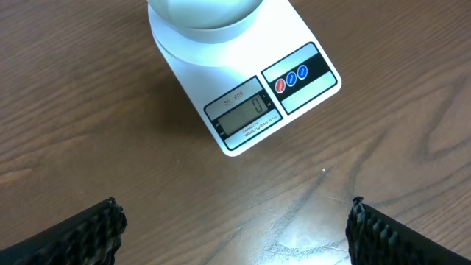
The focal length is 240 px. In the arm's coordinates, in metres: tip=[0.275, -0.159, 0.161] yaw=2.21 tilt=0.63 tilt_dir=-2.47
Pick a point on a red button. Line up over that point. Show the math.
Red button: pixel (280, 85)
Spot straight below the gripper: (239, 190)
Error right in the image ~ 0.044 m
Error up in the image ~ 0.112 m
Image right, in the arm's axes = (cos(yaw), sin(yaw)) = (cos(2.21), sin(2.21)) = (-0.597, 0.803)
Image up, in the arm's axes = (-sin(yaw), cos(yaw)) = (-0.803, -0.597)
Move = error right * image right + error up * image up = 0.044 * (-0.597, 0.803) + 0.112 * (-0.803, -0.597) = (-0.116, -0.032) m
Target = tip + move = (0.275, -0.159) + (-0.116, -0.032) = (0.159, -0.191) m
Distance to move = sqrt((-0.116)**2 + (-0.032)**2) = 0.120 m
Lined up already (within 0.02 m)? 0.120 >= 0.02, so no
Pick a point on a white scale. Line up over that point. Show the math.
White scale: pixel (255, 78)
Spot straight below the gripper: (239, 190)
Error right in the image ~ 0.017 m
Error up in the image ~ 0.120 m
Image right, in the arm's axes = (cos(yaw), sin(yaw)) = (cos(2.21), sin(2.21)) = (-0.597, 0.803)
Image up, in the arm's axes = (-sin(yaw), cos(yaw)) = (-0.803, -0.597)
Move = error right * image right + error up * image up = 0.017 * (-0.597, 0.803) + 0.120 * (-0.803, -0.597) = (-0.107, -0.058) m
Target = tip + move = (0.275, -0.159) + (-0.107, -0.058) = (0.168, -0.217) m
Distance to move = sqrt((-0.107)**2 + (-0.058)**2) = 0.122 m
Lined up already (within 0.02 m)? 0.122 >= 0.02, so no
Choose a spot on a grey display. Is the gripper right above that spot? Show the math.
Grey display: pixel (252, 107)
Spot straight below the gripper: (239, 190)
Error right in the image ~ 0.014 m
Error up in the image ~ 0.088 m
Image right, in the arm's axes = (cos(yaw), sin(yaw)) = (cos(2.21), sin(2.21)) = (-0.597, 0.803)
Image up, in the arm's axes = (-sin(yaw), cos(yaw)) = (-0.803, -0.597)
Move = error right * image right + error up * image up = 0.014 * (-0.597, 0.803) + 0.088 * (-0.803, -0.597) = (-0.079, -0.041) m
Target = tip + move = (0.275, -0.159) + (-0.079, -0.041) = (0.196, -0.200) m
Distance to move = sqrt((-0.079)**2 + (-0.041)**2) = 0.089 m
Lined up (within 0.02 m)? 0.089 >= 0.02, so no
